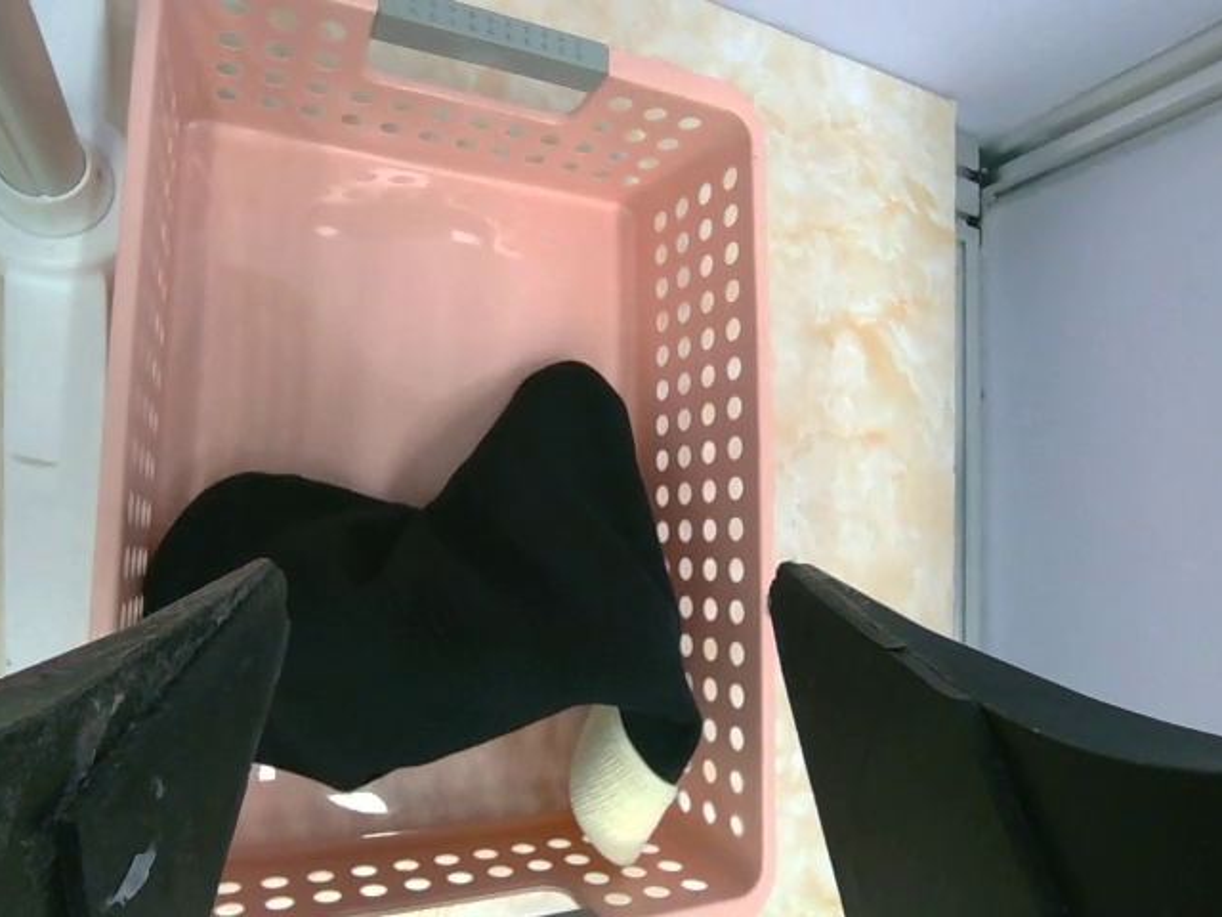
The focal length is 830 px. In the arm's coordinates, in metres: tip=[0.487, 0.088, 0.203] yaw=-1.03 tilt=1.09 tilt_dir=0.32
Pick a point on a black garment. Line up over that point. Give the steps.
Black garment: at (485, 616)
Going straight down, the gripper lands at: (396, 591)
Gap right in the picture ≈ 0.026 m
Gap up in the picture ≈ -0.007 m
Picture right, in the arm's axes = (cos(yaw), sin(yaw)) = (cos(-1.03), sin(-1.03)) = (0.515, -0.857)
Picture up, in the arm's axes = (-sin(yaw), cos(yaw)) = (0.857, 0.515)
Move = gap right · picture right + gap up · picture up = 0.026 · (0.515, -0.857) + (-0.007) · (0.857, 0.515) = (0.007, -0.026) m
Goal = tip + move = (0.487, 0.088) + (0.007, -0.026) = (0.494, 0.062) m
Distance to move = √(0.007² + (-0.026)²) = 0.027 m
Lined up to begin with (within 0.02 m)? 0.027 ≥ 0.02, so no
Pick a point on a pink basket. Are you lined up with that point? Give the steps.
Pink basket: at (401, 237)
Going straight down, the gripper lands at: (396, 591)
Gap right in the picture ≈ 0.011 m
Gap up in the picture ≈ 0.143 m
Picture right, in the arm's axes = (cos(yaw), sin(yaw)) = (cos(-1.03), sin(-1.03)) = (0.515, -0.857)
Picture up, in the arm's axes = (-sin(yaw), cos(yaw)) = (0.857, 0.515)
Move = gap right · picture right + gap up · picture up = 0.011 · (0.515, -0.857) + 0.143 · (0.857, 0.515) = (0.128, 0.064) m
Goal = tip + move = (0.487, 0.088) + (0.128, 0.064) = (0.615, 0.152) m
Distance to move = √(0.128² + 0.064²) = 0.143 m
Lined up (within 0.02 m)? 0.143 ≥ 0.02, so no
